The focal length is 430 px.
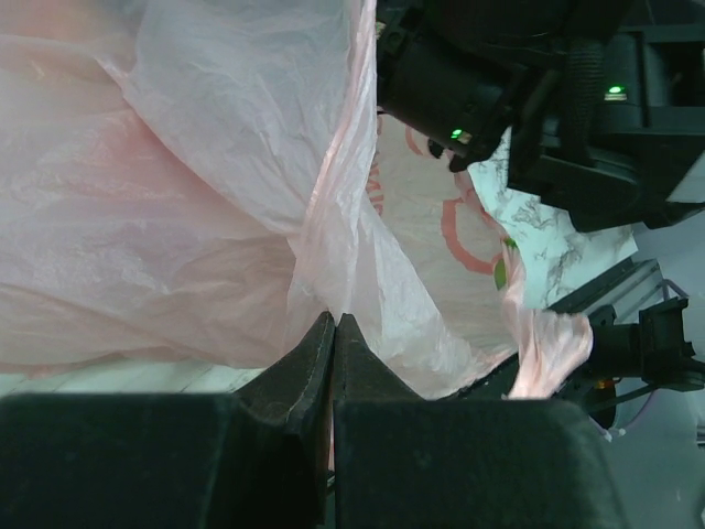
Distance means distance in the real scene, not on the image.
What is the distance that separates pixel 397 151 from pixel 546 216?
305mm

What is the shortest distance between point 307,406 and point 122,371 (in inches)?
8.37

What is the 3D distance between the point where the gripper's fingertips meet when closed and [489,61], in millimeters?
124

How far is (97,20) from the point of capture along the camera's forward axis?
26.1cm

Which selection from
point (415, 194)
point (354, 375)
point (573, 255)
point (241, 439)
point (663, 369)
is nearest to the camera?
point (241, 439)

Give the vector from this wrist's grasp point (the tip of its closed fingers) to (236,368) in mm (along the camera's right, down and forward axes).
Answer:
(-71, 45, 130)

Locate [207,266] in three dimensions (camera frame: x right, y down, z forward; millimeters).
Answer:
(-90, -2, 263)

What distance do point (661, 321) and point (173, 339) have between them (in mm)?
471

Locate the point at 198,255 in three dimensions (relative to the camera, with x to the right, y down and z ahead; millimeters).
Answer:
(-95, -9, 261)

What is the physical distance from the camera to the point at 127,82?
0.859 feet

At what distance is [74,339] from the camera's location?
0.762 ft

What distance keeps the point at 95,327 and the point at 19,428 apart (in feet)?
0.78

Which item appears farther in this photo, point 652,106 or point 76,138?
point 76,138

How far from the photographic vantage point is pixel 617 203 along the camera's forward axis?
198 millimetres

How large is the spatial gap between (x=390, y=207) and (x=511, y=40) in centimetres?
19.4

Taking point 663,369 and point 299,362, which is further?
point 663,369

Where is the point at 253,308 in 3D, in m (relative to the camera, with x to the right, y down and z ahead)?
(-0.064, 0.024, 0.272)

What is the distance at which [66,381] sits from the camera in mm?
226

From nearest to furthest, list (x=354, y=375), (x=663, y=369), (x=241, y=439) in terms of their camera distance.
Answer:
(x=241, y=439) → (x=354, y=375) → (x=663, y=369)

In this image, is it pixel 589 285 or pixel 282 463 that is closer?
pixel 282 463

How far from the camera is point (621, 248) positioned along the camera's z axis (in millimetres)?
673

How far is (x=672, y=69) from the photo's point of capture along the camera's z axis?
186 millimetres

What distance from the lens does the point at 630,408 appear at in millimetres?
584

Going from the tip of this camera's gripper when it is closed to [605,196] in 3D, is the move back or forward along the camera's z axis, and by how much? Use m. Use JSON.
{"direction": "forward", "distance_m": 0.047}

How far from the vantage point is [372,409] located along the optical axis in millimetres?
33

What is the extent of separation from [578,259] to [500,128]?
45.8 centimetres

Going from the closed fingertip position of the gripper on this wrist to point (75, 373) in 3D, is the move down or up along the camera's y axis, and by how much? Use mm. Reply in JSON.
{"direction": "down", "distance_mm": 37}
